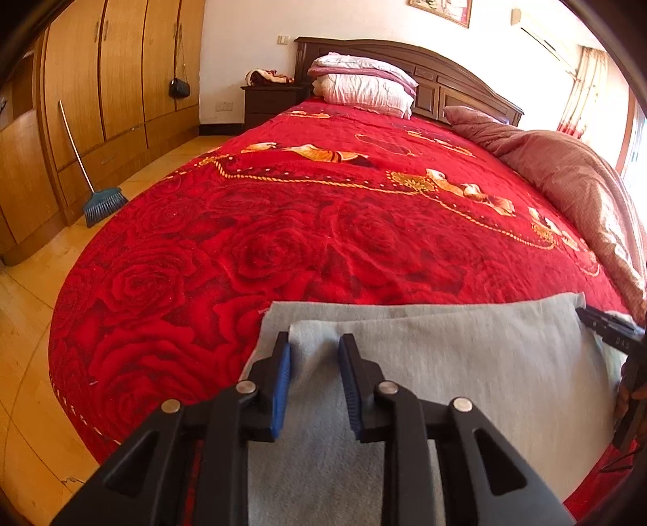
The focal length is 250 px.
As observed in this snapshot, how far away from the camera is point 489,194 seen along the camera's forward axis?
361 millimetres

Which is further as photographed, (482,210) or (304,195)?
(482,210)

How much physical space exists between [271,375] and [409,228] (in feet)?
0.596

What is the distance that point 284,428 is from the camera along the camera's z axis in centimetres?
8.9

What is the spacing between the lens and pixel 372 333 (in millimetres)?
123

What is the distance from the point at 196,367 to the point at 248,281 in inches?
2.40

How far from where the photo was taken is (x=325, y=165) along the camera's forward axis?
0.296 m

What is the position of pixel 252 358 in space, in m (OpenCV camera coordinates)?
(-0.029, 0.039, 0.111)

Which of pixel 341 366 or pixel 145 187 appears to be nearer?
pixel 341 366

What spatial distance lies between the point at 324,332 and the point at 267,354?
29mm

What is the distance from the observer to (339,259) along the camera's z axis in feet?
0.536

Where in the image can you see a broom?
[101, 202]

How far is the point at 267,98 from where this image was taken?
4.508 ft

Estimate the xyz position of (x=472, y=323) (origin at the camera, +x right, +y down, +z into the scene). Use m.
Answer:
(0.099, 0.029, 0.128)

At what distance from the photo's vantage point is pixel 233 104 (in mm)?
1741

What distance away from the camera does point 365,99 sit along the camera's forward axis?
1074 mm

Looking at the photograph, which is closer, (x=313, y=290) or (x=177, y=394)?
(x=177, y=394)

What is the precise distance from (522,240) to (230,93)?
2344mm

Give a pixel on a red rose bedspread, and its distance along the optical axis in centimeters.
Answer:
(323,242), 17.6 centimeters
